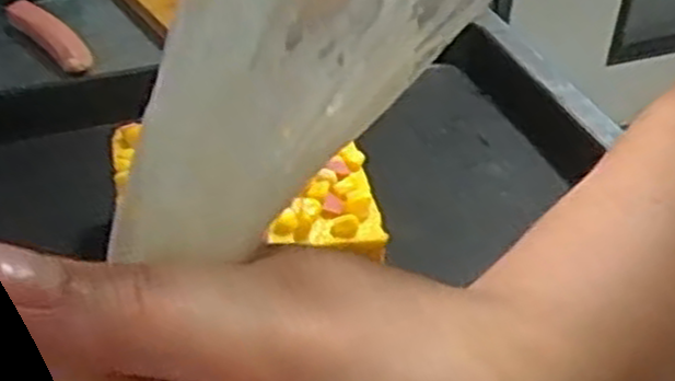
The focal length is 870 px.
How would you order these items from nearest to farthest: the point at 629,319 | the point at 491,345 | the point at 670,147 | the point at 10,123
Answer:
the point at 491,345
the point at 629,319
the point at 670,147
the point at 10,123

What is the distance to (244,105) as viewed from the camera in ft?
0.54

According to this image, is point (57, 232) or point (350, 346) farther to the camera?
point (57, 232)

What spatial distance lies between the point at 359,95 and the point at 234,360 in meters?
0.06

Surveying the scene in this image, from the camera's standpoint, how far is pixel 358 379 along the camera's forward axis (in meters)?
0.16

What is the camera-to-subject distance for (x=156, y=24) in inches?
24.25

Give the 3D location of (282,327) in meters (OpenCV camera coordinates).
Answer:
(-0.010, 0.025, 0.160)

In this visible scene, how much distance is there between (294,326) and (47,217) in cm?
41.9

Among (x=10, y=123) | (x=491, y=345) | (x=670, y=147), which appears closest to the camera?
(x=491, y=345)

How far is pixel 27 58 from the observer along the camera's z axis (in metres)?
0.57

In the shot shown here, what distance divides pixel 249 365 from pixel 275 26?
0.06 meters

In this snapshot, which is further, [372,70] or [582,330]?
[582,330]

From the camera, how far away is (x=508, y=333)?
0.19 metres

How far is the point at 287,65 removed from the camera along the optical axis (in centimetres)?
16.3

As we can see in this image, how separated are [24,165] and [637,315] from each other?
410 millimetres

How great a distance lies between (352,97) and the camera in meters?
0.18

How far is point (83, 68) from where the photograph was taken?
0.57 metres

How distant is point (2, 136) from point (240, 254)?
37.4cm

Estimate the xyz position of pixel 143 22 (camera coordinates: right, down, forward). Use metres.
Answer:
(-0.139, -0.121, 0.625)

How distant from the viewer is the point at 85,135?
52.4 cm

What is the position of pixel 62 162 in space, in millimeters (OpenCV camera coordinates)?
(-167, -17, 529)

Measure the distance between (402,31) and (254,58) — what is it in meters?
0.03
